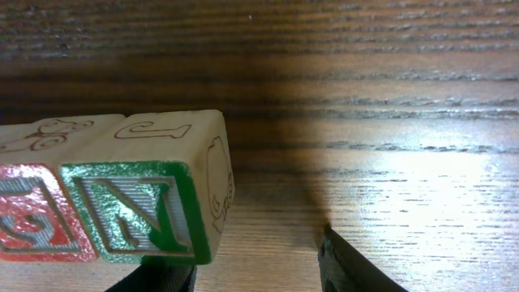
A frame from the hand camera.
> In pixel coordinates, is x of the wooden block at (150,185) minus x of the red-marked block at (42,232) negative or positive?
positive
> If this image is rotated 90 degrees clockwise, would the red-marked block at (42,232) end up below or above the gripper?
above
